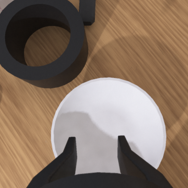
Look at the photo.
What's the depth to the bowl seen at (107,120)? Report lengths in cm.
22.3 cm

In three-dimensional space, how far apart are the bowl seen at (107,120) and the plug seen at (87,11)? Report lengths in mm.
147 mm

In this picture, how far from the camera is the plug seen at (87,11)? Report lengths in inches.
9.2 in

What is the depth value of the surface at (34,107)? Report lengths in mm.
236 mm

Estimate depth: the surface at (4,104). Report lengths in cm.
23.9 cm

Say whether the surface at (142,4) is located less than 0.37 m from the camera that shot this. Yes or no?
yes

